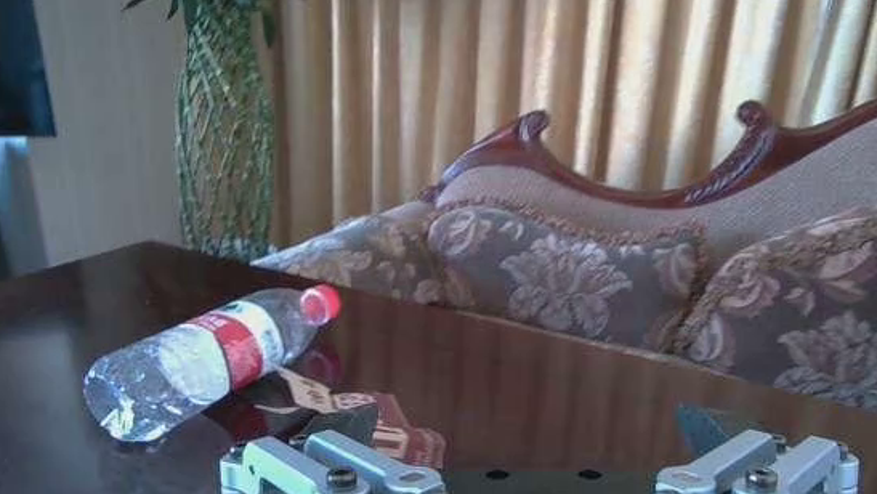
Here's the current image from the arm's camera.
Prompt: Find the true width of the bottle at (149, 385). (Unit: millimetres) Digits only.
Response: 57

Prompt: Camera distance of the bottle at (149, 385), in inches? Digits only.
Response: 15.8

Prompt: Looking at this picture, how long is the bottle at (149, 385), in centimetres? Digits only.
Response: 20.1

